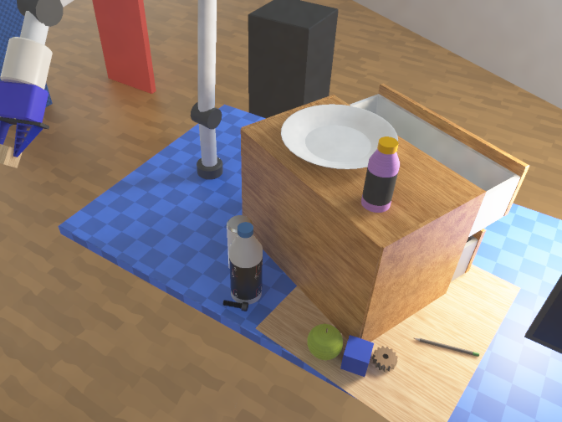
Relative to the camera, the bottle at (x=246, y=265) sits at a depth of 96.1 cm.
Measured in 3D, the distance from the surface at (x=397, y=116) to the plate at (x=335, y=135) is 24.5 cm.
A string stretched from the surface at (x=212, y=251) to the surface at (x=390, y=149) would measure 52.6 cm.
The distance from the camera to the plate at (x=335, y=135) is 101.1 cm.
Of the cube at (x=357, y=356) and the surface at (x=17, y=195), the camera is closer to the cube at (x=357, y=356).
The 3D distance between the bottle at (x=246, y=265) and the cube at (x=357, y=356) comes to 25.9 cm.
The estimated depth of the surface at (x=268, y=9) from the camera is 215.1 cm.
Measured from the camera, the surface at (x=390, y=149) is 77.5 cm away.
